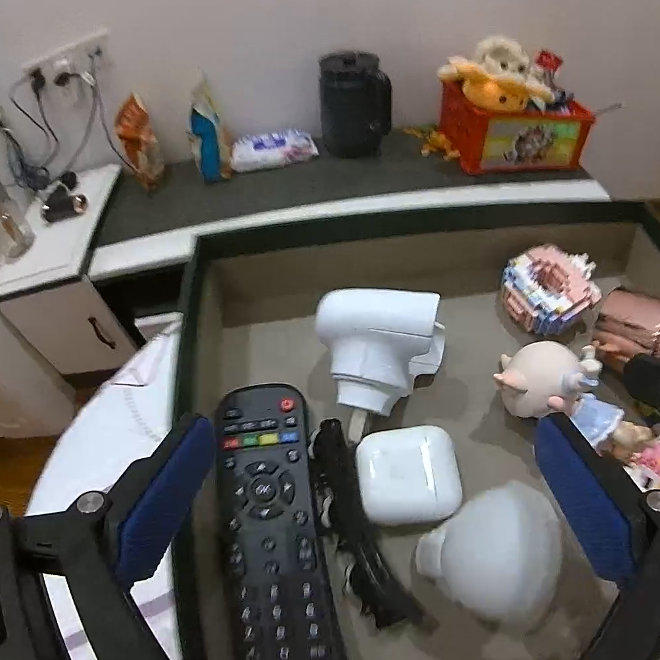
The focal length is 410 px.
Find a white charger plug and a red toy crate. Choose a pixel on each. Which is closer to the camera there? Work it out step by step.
White charger plug: at (375, 336), depth ≈ 16.5 cm
Red toy crate: at (513, 133), depth ≈ 78.9 cm
Comparison: 16.5 < 78.9
Answer: white charger plug
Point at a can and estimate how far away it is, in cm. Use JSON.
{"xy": [641, 323], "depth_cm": 16.9}
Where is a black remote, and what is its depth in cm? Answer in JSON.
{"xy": [276, 534], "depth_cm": 14.1}
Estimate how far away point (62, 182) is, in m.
0.752
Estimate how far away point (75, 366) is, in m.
0.853
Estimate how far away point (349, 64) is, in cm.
74.2
